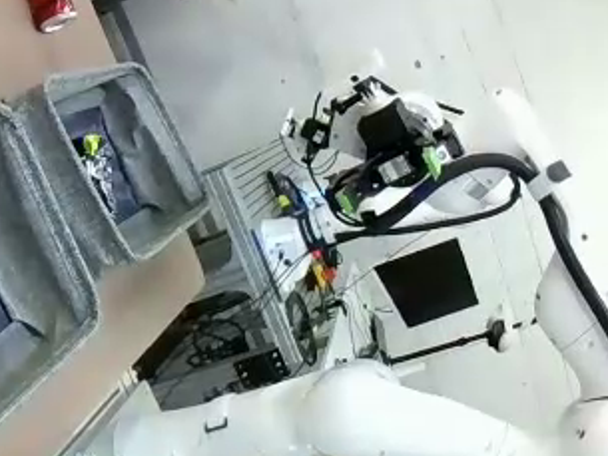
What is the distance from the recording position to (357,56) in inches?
134.80

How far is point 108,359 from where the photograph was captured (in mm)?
775

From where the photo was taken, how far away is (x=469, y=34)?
333.0 cm

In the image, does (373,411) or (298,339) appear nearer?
(373,411)

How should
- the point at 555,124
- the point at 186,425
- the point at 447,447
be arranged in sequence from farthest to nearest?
the point at 555,124 → the point at 186,425 → the point at 447,447

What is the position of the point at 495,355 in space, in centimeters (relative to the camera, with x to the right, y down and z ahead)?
(100.9, 63.8, 364.7)

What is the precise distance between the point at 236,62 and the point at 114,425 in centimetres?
273.9

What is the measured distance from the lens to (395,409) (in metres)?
0.845

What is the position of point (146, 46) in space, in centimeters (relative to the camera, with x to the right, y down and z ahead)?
(-77.1, -93.4, 353.5)

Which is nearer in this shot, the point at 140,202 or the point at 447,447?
the point at 447,447

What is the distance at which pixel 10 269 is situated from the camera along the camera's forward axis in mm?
624

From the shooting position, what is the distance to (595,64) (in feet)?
10.682

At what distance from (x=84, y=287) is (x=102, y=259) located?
0.095m

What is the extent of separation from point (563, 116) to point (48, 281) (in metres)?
3.148

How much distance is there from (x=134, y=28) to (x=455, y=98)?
1.619m

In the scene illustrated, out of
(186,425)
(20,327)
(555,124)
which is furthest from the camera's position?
(555,124)

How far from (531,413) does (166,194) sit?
126.72 inches

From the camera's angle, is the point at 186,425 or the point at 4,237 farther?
the point at 186,425

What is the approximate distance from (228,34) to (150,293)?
2.753 m

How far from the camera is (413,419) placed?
0.837 m

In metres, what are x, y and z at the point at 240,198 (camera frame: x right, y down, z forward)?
(-0.179, -0.086, 2.052)

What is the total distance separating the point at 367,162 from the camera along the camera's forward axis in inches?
31.20

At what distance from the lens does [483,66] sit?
3349 millimetres
